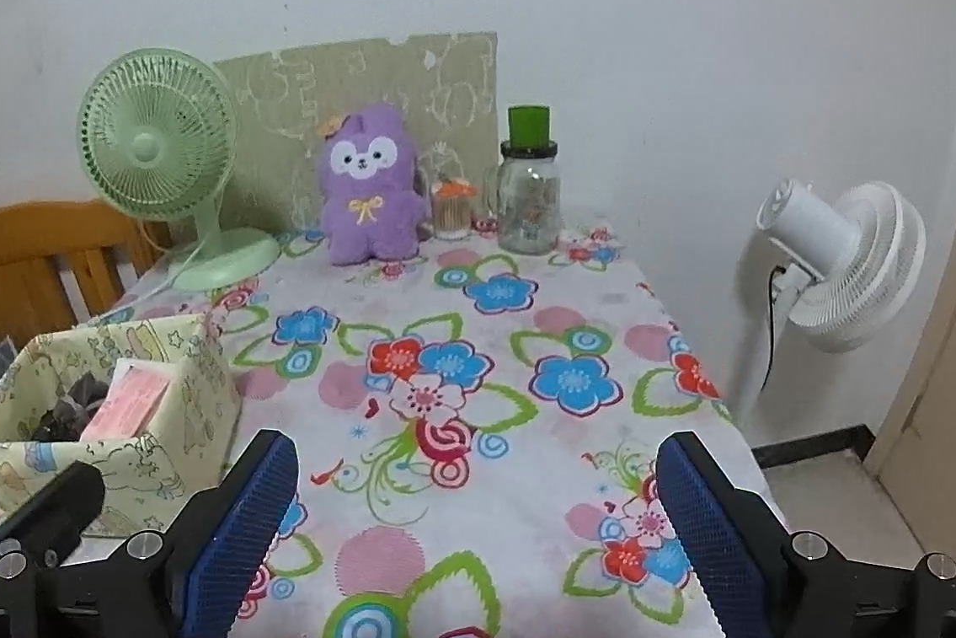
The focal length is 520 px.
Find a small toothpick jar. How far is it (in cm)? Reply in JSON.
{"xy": [452, 211], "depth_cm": 71.5}
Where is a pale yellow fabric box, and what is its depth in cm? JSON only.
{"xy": [189, 388], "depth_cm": 32.1}
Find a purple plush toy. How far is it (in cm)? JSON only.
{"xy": [368, 190], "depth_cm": 65.3}
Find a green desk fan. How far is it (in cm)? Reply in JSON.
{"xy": [160, 152], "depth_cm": 49.9}
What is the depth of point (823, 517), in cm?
102.9
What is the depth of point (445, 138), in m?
0.75
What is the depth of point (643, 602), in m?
0.26
